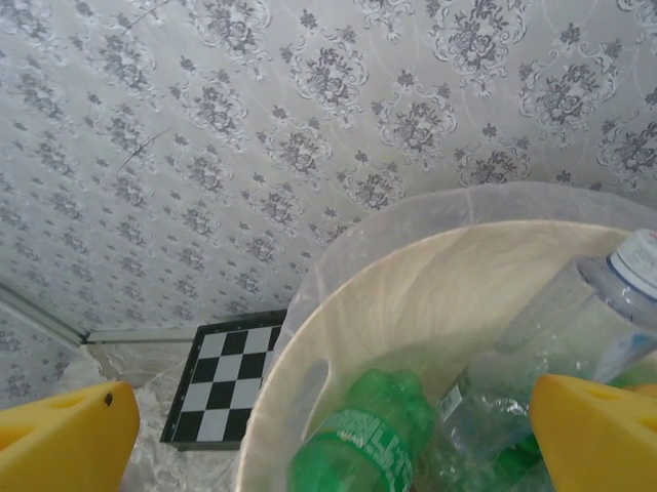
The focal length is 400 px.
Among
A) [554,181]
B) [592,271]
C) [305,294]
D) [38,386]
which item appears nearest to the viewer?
[592,271]

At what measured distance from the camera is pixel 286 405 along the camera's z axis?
9.40 inches

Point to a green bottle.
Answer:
(364, 436)

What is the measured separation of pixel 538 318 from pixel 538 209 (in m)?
0.062

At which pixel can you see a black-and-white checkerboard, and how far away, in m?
(221, 390), 0.553 m

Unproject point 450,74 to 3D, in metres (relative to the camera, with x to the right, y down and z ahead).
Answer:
(0.094, -0.135, 0.312)

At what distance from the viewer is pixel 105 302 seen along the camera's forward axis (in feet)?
2.377

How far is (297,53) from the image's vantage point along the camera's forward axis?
320 millimetres

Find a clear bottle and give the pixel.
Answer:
(575, 318)

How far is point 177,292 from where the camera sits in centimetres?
65.1

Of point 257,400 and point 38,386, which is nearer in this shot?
point 257,400

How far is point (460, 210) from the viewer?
0.244 meters

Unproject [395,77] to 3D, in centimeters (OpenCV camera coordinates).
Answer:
(5.3, -13.6, 32.0)

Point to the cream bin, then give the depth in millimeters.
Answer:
(308, 359), 252 millimeters

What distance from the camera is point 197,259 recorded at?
0.569 meters

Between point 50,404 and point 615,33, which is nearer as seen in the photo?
point 50,404

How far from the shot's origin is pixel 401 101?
13.21 inches

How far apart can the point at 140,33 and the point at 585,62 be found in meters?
0.348

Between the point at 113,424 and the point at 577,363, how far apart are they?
0.702ft

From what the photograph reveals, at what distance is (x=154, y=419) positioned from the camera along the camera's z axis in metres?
0.612

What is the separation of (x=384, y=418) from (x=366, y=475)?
0.136 feet
